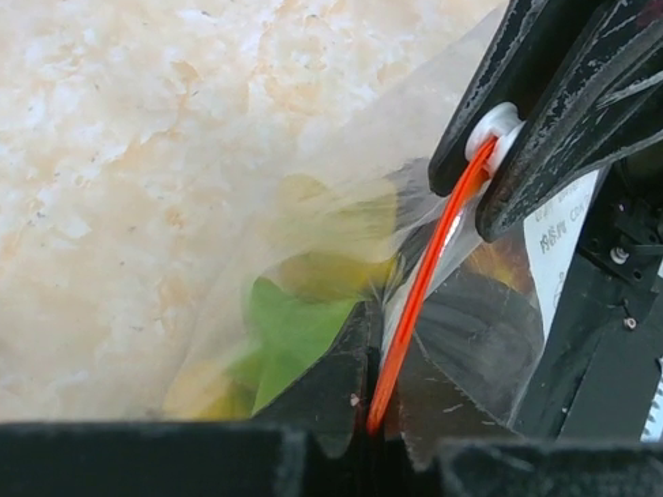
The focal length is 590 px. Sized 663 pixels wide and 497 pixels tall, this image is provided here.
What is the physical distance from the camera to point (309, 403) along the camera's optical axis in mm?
86

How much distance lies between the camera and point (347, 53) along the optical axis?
0.458 m

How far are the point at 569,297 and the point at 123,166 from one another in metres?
0.314

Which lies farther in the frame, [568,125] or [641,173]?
[641,173]

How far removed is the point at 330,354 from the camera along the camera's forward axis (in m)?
0.109

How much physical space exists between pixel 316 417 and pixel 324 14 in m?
0.440

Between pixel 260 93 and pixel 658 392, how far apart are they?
35.1 cm

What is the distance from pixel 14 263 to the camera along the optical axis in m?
0.337

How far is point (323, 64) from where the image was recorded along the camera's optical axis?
0.446 meters

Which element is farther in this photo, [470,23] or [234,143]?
[470,23]

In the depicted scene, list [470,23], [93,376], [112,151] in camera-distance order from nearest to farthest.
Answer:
[93,376], [112,151], [470,23]

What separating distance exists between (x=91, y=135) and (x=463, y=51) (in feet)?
0.975

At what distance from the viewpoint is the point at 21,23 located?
40.0 cm

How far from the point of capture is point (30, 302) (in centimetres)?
33.1

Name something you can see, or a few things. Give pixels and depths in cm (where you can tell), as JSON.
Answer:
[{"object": "white slider", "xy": [498, 128], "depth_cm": 12.3}, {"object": "food", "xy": [290, 328]}, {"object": "zip-top bag", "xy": [338, 213]}, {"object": "zipper", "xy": [425, 267]}]

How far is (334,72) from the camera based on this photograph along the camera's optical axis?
0.447 meters

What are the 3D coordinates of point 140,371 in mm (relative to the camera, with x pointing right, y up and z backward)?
(-103, -67, -329)

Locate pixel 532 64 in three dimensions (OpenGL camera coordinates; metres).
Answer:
(0.042, 0.038, -0.119)
